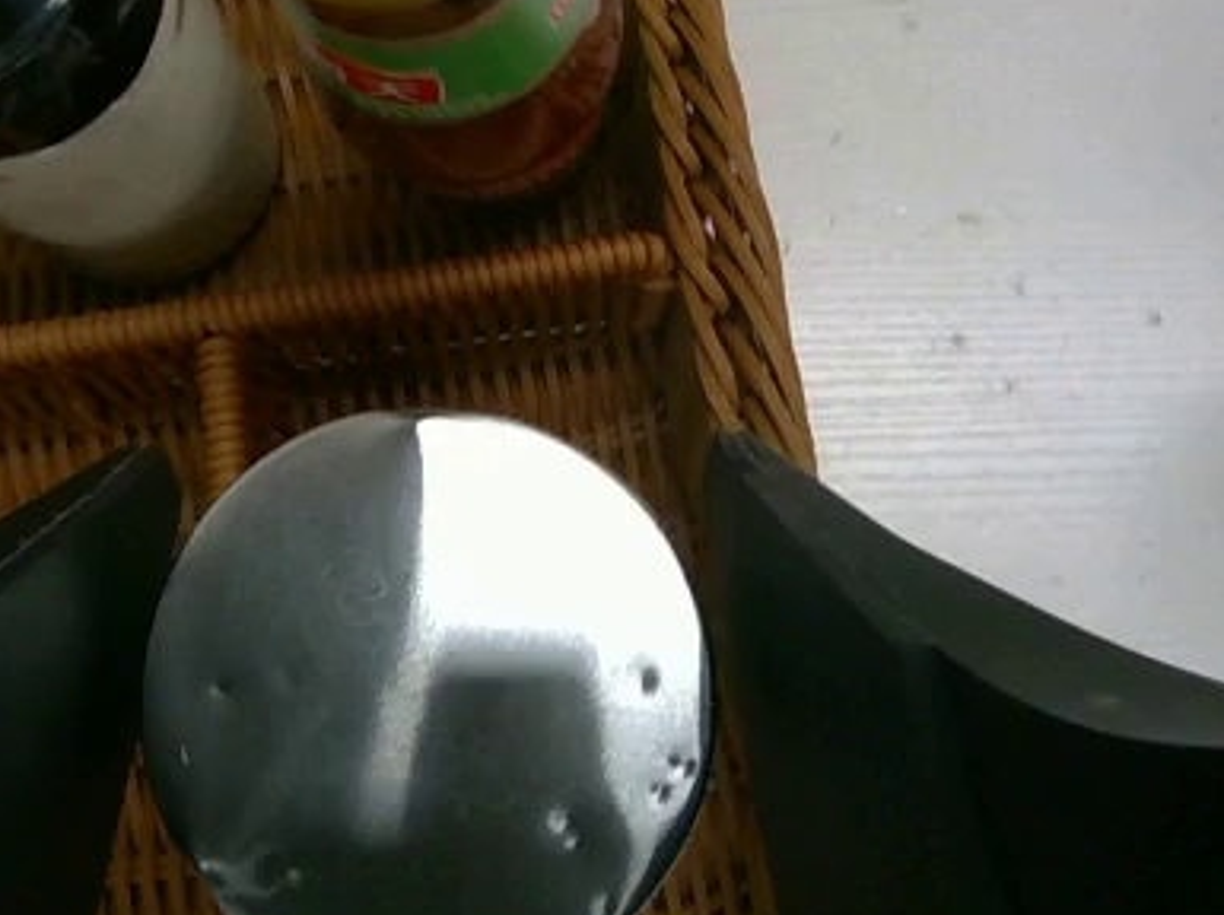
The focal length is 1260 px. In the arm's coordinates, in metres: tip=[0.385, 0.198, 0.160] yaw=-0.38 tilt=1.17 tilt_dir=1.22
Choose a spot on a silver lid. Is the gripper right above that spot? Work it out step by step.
Silver lid: pixel (427, 725)
Going straight down, the gripper lands at: (437, 468)
Error right in the image ≈ 0.003 m
Error up in the image ≈ -0.028 m
Image right, in the arm's axes = (cos(yaw), sin(yaw)) = (cos(-0.38), sin(-0.38)) = (0.929, -0.371)
Image up, in the arm's axes = (-sin(yaw), cos(yaw)) = (0.371, 0.929)
Move = error right · image right + error up · image up = 0.003 · (0.929, -0.371) + (-0.028) · (0.371, 0.929) = (-0.008, -0.027) m
Goal = tip + move = (0.385, 0.198) + (-0.008, -0.027) = (0.377, 0.171) m
Length of the move = √((-0.008)² + (-0.027)²) = 0.028 m
Lined up (within 0.02 m)? 0.028 ≥ 0.02, so no
